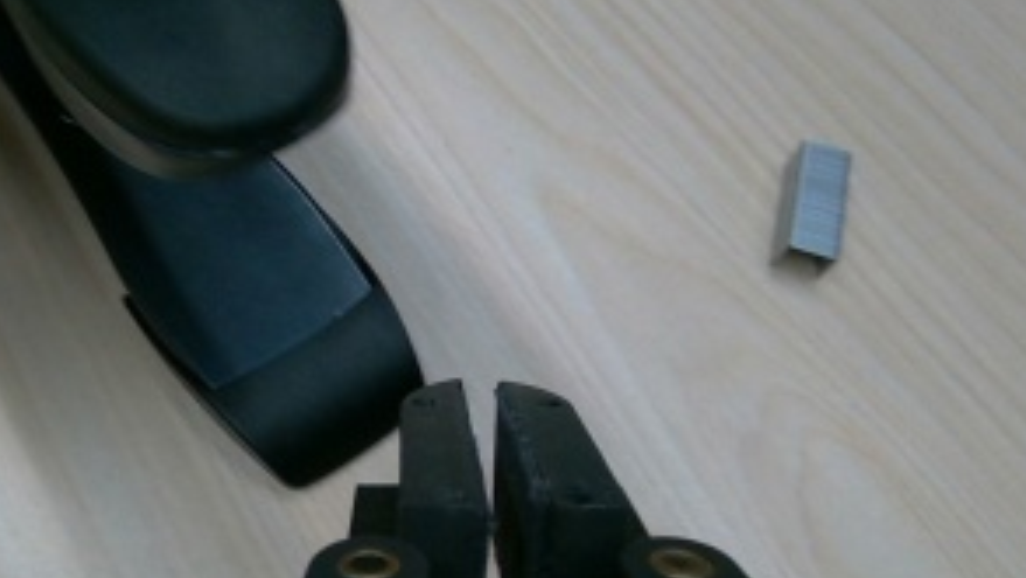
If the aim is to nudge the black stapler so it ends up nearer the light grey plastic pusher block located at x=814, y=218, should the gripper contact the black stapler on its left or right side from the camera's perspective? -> Left.
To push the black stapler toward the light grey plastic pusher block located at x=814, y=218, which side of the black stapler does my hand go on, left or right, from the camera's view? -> Left.
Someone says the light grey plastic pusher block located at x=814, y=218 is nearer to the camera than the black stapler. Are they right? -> No.
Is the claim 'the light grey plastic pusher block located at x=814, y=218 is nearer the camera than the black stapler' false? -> Yes.
